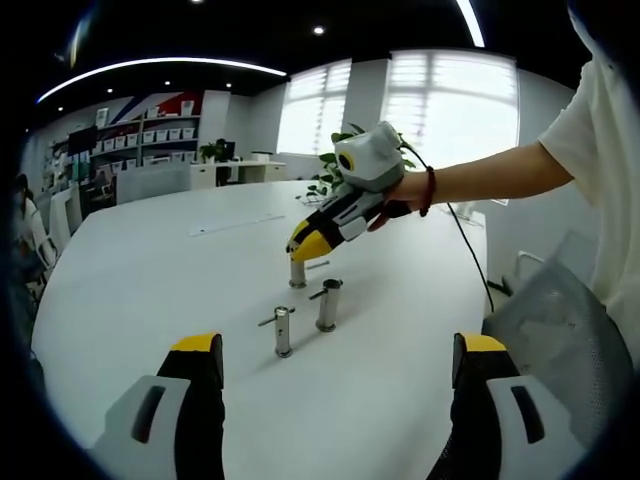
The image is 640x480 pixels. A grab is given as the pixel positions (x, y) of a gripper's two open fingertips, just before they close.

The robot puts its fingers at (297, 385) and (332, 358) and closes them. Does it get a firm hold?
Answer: No

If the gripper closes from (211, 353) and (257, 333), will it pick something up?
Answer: No

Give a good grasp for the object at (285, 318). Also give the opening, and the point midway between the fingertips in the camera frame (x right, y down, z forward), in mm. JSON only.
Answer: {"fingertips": [[257, 345], [291, 325]], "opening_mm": 43, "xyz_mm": [-56, 88, 184]}

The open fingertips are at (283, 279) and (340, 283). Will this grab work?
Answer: No

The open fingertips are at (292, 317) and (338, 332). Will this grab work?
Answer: No

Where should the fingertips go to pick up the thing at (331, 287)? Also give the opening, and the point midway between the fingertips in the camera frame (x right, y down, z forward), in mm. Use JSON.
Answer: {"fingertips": [[305, 301], [347, 314]], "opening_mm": 50, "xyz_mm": [-10, 72, 230]}

